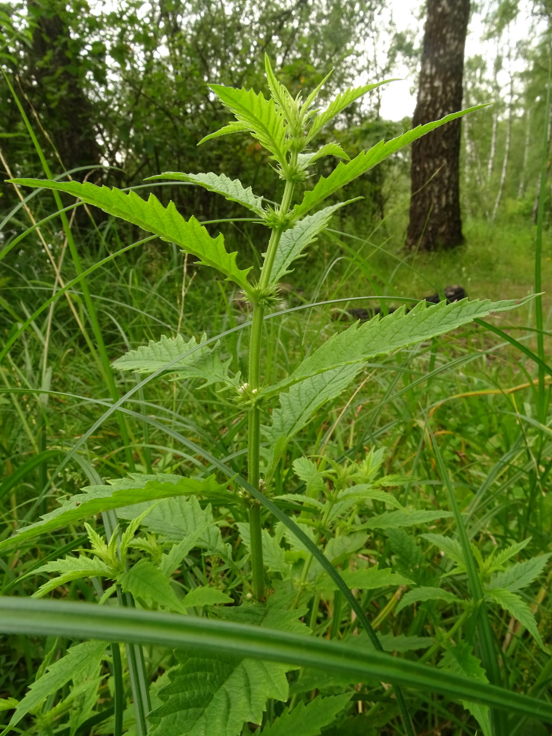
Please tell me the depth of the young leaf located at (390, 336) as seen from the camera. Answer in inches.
12.4 in
